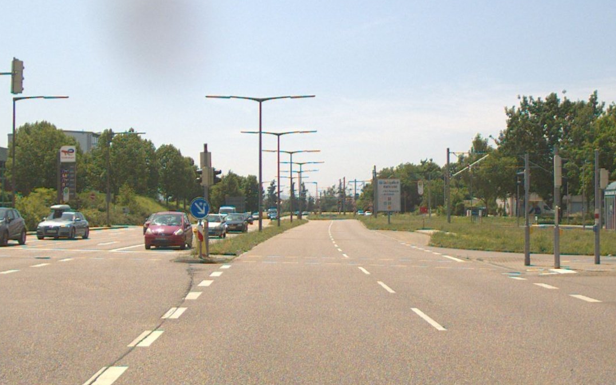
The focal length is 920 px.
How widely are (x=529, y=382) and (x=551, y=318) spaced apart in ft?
18.4

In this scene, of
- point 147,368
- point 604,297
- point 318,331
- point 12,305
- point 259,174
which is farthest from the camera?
point 259,174

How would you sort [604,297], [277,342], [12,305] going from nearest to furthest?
[277,342], [12,305], [604,297]

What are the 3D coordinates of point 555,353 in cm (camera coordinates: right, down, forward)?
(278, 173, 1033)

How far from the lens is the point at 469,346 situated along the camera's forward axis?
10739 mm

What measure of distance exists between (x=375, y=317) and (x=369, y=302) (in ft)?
8.00

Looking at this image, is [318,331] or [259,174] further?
[259,174]

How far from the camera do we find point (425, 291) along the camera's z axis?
18.7 metres

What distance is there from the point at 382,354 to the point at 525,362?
60.7 inches

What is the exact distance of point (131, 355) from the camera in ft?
32.9

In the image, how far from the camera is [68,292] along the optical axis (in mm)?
17820

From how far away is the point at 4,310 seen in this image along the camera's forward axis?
14.3 m

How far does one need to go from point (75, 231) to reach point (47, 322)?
37494mm

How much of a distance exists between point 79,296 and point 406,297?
6.04 metres

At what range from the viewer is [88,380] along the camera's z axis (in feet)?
28.1

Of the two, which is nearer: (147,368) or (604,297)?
(147,368)

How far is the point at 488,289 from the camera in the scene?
1924 centimetres

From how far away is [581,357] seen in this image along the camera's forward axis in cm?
1003

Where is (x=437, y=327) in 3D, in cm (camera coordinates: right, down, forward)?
(178, 177, 1270)

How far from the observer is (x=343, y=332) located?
39.7 feet

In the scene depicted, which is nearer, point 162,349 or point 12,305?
point 162,349

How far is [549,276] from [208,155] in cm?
1345

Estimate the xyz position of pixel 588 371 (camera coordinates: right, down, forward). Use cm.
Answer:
(279, 169, 912)
